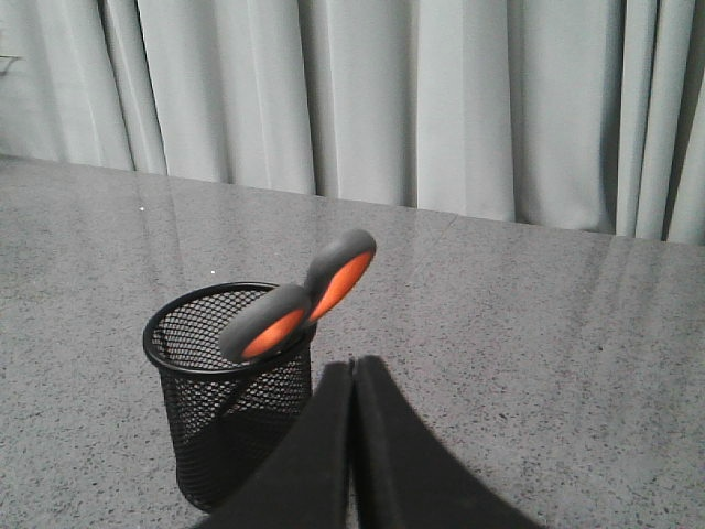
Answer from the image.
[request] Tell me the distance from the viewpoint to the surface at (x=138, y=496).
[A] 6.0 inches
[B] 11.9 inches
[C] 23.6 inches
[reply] B
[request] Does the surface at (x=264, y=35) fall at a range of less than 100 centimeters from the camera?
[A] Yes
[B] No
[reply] A
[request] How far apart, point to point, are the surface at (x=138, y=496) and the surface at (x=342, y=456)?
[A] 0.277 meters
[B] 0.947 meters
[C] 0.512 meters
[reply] A
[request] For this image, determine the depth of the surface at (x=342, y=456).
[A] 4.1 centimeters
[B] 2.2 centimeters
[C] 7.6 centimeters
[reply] C
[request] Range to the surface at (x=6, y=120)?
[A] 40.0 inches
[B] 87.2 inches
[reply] A
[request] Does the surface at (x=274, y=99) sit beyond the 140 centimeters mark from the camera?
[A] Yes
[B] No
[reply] B
